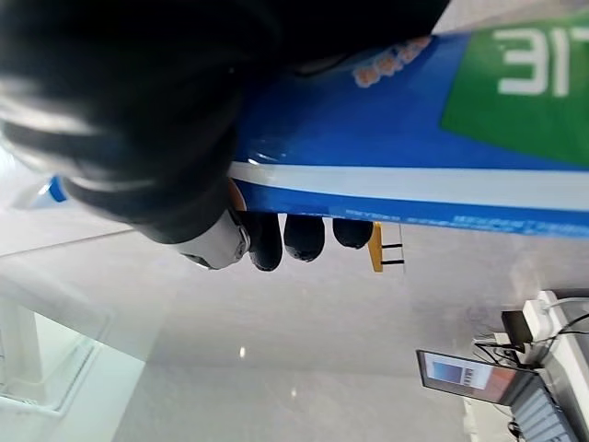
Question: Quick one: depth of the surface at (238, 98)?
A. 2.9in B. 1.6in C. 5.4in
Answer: A.

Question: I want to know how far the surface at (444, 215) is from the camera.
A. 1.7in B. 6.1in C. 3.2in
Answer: C.

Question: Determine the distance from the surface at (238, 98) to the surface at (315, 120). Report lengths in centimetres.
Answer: 2.2cm

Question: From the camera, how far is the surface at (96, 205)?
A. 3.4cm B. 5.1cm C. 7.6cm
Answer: C.

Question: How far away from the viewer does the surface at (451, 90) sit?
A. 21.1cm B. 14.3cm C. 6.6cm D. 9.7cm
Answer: C.

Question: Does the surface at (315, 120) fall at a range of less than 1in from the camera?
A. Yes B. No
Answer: B.

